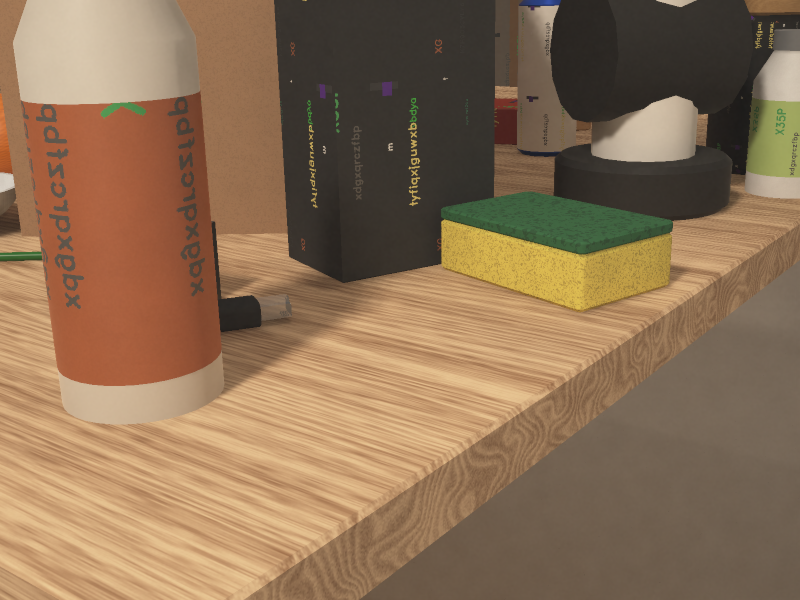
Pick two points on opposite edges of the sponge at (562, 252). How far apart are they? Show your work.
True span ≈ 12.1 cm
Endpoints: (441, 228), (669, 275)
Span in the image = √((669 − 441)² + (275 − 228)²) = 233 px
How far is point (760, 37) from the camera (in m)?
0.740
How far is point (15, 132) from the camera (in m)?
0.616
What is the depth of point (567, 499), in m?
1.730
